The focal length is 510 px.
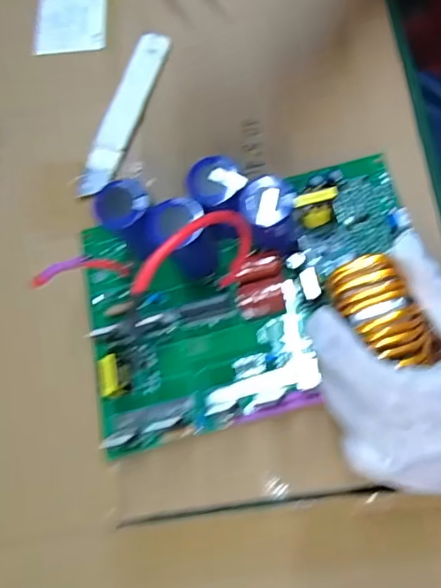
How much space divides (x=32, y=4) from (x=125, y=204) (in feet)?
0.814

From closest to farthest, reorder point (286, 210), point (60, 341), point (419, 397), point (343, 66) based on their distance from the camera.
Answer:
point (419, 397)
point (286, 210)
point (343, 66)
point (60, 341)

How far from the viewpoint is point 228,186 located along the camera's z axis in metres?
0.265

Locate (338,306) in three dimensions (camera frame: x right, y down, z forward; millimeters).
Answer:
(57, 6, 229)

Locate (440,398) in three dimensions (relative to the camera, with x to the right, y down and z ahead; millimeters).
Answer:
(91, 42, 197)

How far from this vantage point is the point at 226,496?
28.2 centimetres

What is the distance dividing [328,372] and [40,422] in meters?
0.246

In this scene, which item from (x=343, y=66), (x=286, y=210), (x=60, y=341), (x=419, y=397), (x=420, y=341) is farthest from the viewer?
(x=60, y=341)

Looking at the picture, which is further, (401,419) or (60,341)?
(60,341)

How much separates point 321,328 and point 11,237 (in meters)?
0.217

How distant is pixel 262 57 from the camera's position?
0.452 meters

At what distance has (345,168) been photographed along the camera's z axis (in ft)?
1.014

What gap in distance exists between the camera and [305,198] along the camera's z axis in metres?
0.274

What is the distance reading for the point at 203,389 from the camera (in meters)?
0.289

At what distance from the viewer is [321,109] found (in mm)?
352

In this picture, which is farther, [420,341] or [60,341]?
[60,341]

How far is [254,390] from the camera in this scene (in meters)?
0.284

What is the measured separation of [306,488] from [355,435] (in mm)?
64

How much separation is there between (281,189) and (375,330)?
0.091m

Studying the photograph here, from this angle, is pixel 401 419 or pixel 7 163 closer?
pixel 401 419

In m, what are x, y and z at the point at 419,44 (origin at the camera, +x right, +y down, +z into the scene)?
(0.466, -0.576, 1.060)

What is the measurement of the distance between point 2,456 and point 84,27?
1.020 ft

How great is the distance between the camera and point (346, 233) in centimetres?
29.6
